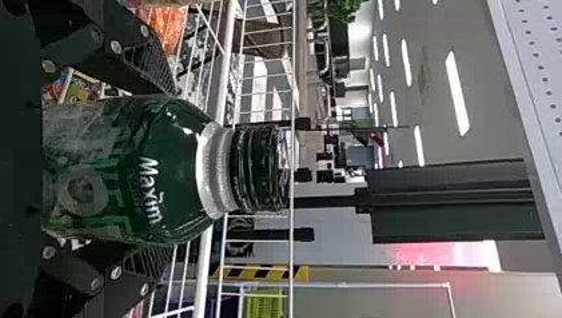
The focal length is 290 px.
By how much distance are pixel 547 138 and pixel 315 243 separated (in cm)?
170.5

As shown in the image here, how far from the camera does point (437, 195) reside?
1.16 meters

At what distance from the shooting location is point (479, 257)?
1.68m

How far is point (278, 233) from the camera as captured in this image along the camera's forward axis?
148.9 centimetres

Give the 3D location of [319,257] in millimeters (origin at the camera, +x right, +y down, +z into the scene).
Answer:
(249, 630, 1858)

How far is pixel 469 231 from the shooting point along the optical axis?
115.7 cm

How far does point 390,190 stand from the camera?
1.20 meters

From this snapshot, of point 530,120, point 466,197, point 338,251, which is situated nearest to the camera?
point 530,120

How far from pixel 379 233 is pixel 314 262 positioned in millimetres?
749

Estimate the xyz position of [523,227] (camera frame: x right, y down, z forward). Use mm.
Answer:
(965, 273, 1129)

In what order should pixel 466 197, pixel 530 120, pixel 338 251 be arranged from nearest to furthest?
1. pixel 530 120
2. pixel 466 197
3. pixel 338 251

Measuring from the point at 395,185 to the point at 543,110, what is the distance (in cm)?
97.4

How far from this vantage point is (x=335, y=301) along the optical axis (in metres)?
1.75

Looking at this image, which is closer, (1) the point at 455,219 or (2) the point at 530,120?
(2) the point at 530,120

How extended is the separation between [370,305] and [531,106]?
169.2 centimetres

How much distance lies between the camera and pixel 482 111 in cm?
331.5

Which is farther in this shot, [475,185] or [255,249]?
[255,249]

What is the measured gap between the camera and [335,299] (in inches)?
68.95

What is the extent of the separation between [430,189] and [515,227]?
0.36 metres

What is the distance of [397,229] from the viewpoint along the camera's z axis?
1205 millimetres

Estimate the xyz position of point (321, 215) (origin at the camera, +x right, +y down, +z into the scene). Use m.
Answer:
(0.269, 0.381, 1.947)

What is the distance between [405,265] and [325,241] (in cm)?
50.1
